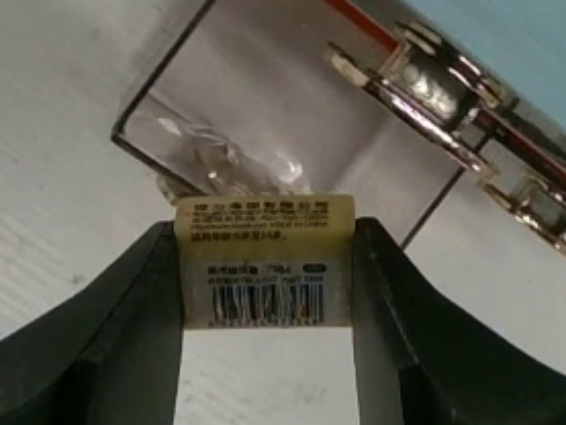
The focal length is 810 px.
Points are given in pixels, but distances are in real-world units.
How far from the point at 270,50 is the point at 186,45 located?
2.7 cm

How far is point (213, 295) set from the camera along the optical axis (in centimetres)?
14.4

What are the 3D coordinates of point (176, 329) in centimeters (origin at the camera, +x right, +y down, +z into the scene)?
(-1.8, 1.9, 13.7)

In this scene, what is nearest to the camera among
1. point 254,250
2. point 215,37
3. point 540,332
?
point 254,250

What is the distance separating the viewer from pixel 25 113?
25.2 cm

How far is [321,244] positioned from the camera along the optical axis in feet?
0.459

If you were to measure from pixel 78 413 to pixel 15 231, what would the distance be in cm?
19.7

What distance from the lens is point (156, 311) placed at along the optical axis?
11.9 centimetres

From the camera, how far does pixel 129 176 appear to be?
0.264m

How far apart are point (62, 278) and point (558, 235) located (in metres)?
0.159

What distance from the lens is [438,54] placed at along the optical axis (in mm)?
140

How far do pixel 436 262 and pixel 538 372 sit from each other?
21.0 cm

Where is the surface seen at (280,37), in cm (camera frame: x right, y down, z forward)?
(-0.1, -5.6, 25.5)

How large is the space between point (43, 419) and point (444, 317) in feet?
0.159

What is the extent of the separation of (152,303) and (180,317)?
26 millimetres

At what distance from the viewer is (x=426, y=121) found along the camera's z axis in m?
0.142

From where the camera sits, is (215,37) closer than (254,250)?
No

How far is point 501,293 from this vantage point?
0.973 ft

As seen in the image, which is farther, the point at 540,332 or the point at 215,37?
the point at 540,332

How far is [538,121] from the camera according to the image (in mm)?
123

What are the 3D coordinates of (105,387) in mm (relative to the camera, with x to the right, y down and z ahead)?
(-19, 19, 89)

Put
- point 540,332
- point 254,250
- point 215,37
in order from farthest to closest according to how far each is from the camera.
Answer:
1. point 540,332
2. point 215,37
3. point 254,250
